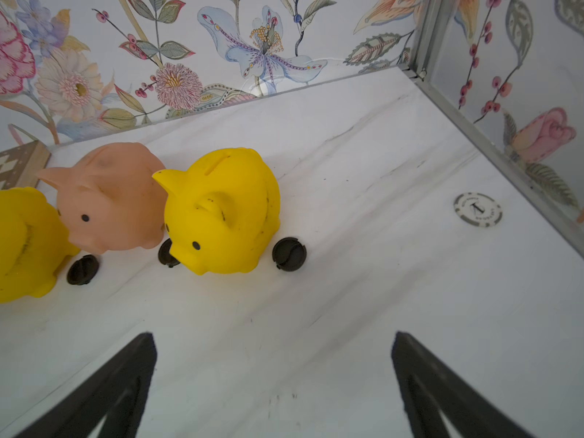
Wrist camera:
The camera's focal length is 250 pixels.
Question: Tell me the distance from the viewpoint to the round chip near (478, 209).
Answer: Roughly 27.6 cm

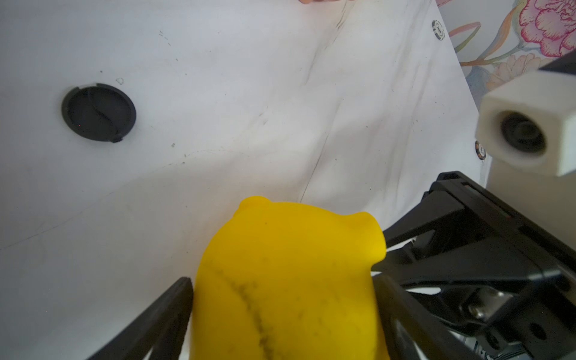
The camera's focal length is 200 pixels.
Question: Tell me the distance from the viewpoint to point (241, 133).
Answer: Roughly 17.7 cm

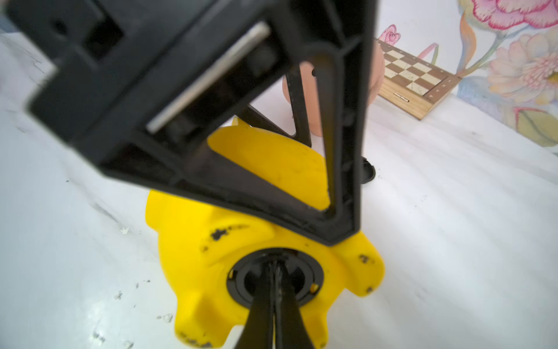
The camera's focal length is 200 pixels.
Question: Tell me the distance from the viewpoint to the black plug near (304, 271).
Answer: Roughly 8.8 cm

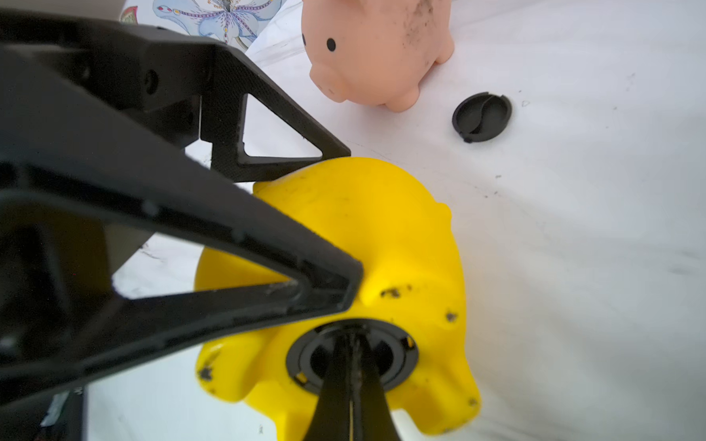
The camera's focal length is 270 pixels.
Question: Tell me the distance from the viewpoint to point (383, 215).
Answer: Roughly 8.2 cm

